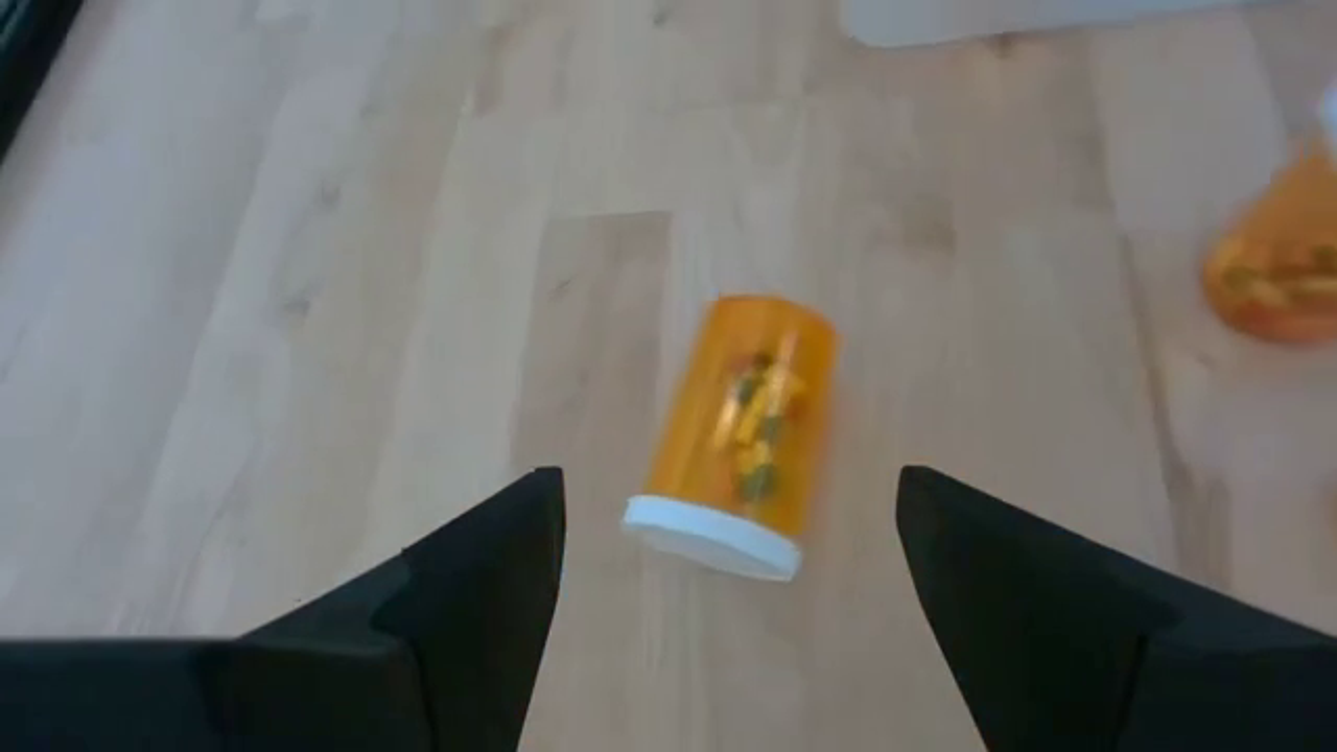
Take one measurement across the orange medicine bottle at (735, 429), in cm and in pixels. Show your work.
Actual size ~ 4.3 cm
Edge pixels: (671, 408), (822, 458)
Apparent size = sqrt((822 - 671)**2 + (458 - 408)**2) = 159 px
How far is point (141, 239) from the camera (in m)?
0.291
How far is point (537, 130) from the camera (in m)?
0.265
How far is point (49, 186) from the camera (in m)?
0.318
